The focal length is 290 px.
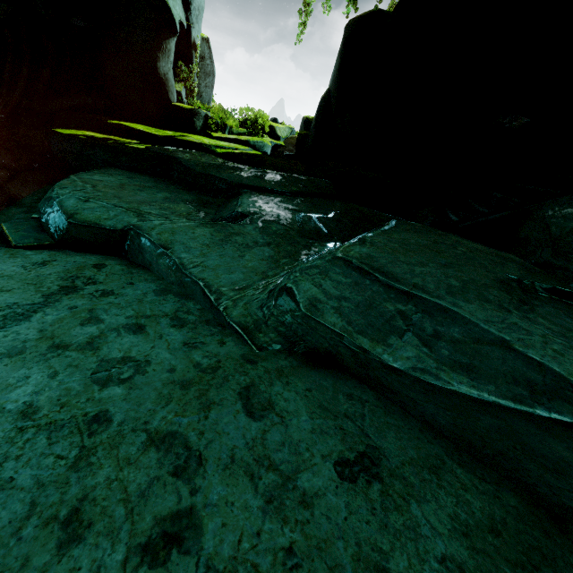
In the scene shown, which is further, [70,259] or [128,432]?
[70,259]

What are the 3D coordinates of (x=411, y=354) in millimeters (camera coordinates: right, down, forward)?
(675, 365, 1549)

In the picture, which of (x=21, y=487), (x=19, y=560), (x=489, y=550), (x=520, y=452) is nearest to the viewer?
(x=19, y=560)

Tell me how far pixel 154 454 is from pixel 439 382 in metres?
1.32

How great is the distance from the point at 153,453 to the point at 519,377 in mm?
1628

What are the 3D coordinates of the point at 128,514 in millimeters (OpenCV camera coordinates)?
(-535, 772, 971)

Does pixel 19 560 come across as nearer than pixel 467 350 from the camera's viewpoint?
Yes

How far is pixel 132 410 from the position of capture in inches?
51.9

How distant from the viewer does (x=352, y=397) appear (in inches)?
63.2

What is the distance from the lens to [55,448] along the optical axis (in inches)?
44.3

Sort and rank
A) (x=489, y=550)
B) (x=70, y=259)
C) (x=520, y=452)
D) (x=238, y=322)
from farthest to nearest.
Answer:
(x=70, y=259), (x=238, y=322), (x=520, y=452), (x=489, y=550)

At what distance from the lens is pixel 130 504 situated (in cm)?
100

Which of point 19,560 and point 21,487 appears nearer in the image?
point 19,560

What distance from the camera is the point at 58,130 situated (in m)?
7.39

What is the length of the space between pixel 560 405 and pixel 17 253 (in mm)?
4096

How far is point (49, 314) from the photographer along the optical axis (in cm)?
189

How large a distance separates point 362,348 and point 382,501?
72 centimetres

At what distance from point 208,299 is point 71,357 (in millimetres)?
895

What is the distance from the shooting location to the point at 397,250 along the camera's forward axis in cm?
263

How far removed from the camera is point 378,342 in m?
1.65

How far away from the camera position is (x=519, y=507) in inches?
48.9

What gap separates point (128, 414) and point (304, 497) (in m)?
0.84

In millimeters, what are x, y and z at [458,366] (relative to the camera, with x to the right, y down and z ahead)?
(859, 399, 1428)
